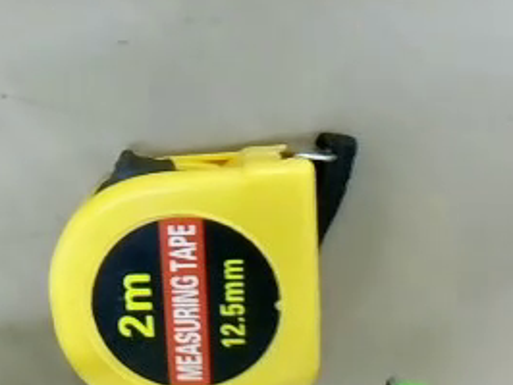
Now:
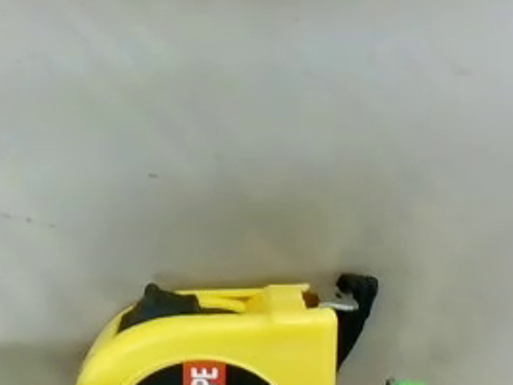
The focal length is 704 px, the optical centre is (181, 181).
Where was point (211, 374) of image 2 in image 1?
[188, 231]
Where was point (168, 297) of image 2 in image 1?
[144, 161]
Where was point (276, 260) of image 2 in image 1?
[252, 124]
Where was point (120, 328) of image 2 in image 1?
[96, 192]
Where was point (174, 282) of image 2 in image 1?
[151, 148]
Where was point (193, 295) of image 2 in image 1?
[169, 159]
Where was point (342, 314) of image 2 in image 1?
[319, 164]
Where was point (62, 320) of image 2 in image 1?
[42, 198]
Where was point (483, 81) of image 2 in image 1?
out of view
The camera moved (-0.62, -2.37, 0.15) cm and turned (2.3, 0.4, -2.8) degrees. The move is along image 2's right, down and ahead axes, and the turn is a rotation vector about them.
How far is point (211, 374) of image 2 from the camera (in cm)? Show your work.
Same point in image 1: (188, 231)
Lens distortion: too large to triangulate
Depth by eye ≈ 14.1 cm
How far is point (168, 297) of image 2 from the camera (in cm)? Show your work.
Same point in image 1: (144, 161)
Lens distortion: small
With the camera's turn undone = (144, 161) rotated by (-2.3, -0.4, 2.8) degrees = (139, 187)
Shift in y = 187 − 297 = -110 px
Pixels from centre = 187 − 181 = 6 px
Depth = (focal length × move down − pixels from centre × move ahead) / shift = (704 × (-2.37) − 6 × 0.15) / (-110) = (-1668.48 − 0.9) / (-110) = -1669.38 / (-110) = 15.2 cm
